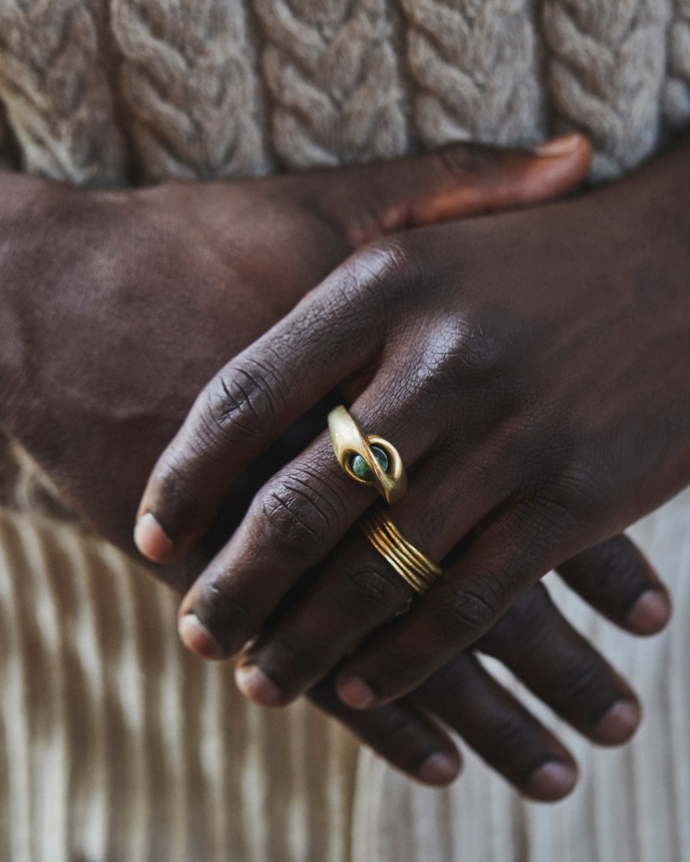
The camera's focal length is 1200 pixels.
Operator: Report the longest visible dimension of the gold ring at (366, 456).
Robot: ~0.9in.
Operator: Tell me the distance between the camera and the gold ring at (366, 456).
Robot: ~10.1in.
